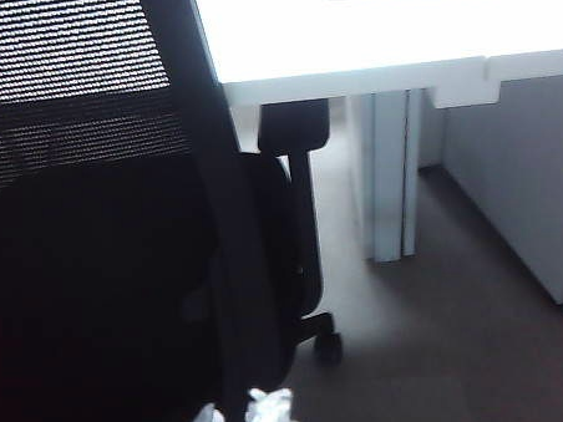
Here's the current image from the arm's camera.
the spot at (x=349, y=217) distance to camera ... 137.0cm
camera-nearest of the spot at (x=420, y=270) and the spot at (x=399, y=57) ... The spot at (x=399, y=57)
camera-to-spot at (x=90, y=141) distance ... 47.1cm
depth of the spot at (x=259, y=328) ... 56.6cm
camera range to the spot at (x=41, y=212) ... 51.8cm
